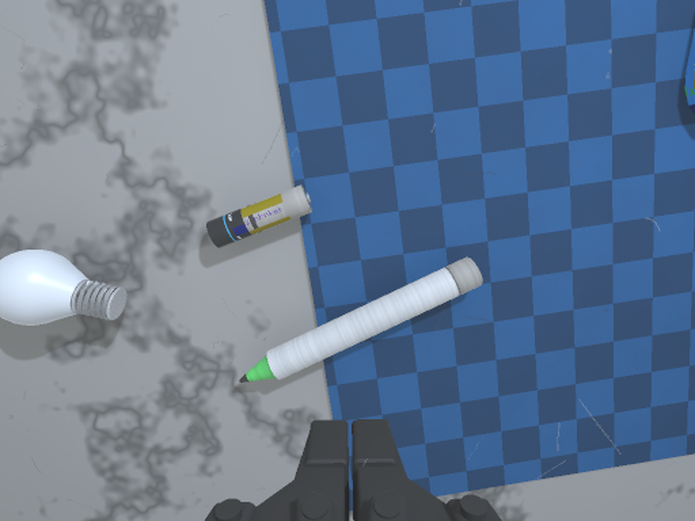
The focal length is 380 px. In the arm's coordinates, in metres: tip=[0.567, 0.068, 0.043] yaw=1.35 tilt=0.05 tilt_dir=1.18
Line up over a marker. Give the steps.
Marker: pixel (367, 320)
Spot straight below the gripper: (338, 327)
Error right in the image ≈ 0.013 m
Error up in the image ≈ 0.004 m
Image right, in the arm's axes = (cos(yaw), sin(yaw)) = (cos(1.35), sin(1.35)) = (0.219, 0.976)
Image up, in the arm's axes = (-sin(yaw), cos(yaw)) = (-0.976, 0.219)
Move = error right × image right + error up × image up = 0.013 × (0.219, 0.976) + 0.004 × (-0.976, 0.219) = (-0.001, 0.014) m
Goal = tip + move = (0.567, 0.068) + (-0.001, 0.014) = (0.566, 0.082) m
Length of the move = √((-0.001)² + 0.014²) = 0.014 m
Lined up already (within 0.02 m)? 0.014 < 0.02, so yes
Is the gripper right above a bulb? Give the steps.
Bulb: pixel (52, 291)
Spot straight below the gripper: (338, 327)
Error right in the image ≈ -0.128 m
Error up in the image ≈ 0.028 m
Image right, in the arm's axes = (cos(yaw), sin(yaw)) = (cos(1.35), sin(1.35)) = (0.219, 0.976)
Image up, in the arm's axes = (-sin(yaw), cos(yaw)) = (-0.976, 0.219)
Move = error right × image right + error up × image up = -0.128 × (0.219, 0.976) + 0.028 × (-0.976, 0.219) = (-0.055, -0.119) m
Goal = tip + move = (0.567, 0.068) + (-0.055, -0.119) = (0.512, -0.051) m
Length of the move = √((-0.055)² + (-0.119)²) = 0.131 m
Lined up (within 0.02 m)? 0.131 ≥ 0.02, so no
